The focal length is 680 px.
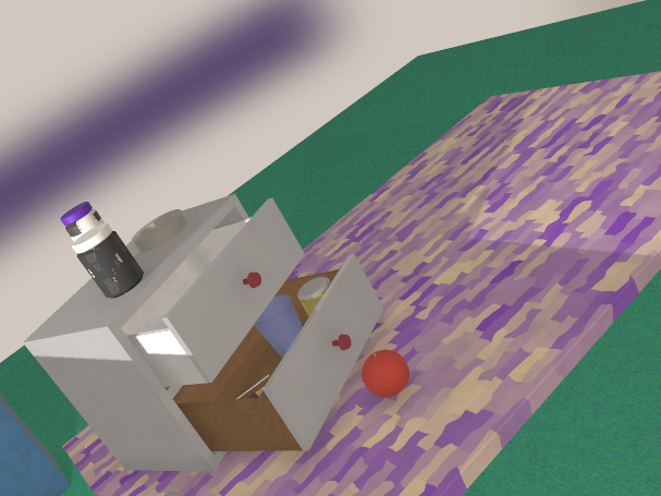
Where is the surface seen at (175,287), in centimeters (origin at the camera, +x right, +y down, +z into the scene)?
(-31.0, 7.9, 135.7)

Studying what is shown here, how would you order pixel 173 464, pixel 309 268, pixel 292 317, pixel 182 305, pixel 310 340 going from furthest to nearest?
pixel 309 268 > pixel 292 317 > pixel 173 464 > pixel 310 340 > pixel 182 305

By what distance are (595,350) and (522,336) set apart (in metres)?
1.330

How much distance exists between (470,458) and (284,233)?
54.2 cm

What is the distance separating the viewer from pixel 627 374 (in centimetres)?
212.5

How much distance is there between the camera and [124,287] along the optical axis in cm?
112.1

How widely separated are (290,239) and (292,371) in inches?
12.14

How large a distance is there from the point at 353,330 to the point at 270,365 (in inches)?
8.30

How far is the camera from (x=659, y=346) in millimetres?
2165

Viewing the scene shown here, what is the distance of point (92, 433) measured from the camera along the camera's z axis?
1.486m

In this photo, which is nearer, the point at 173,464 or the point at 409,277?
the point at 173,464

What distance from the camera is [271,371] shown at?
1.310 metres

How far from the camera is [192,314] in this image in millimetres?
1048

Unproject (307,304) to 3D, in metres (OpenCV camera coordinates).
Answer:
(-0.042, 0.102, 1.231)

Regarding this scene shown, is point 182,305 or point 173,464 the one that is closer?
point 182,305

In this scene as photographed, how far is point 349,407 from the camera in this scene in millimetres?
1137

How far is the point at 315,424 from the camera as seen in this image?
1.079 meters

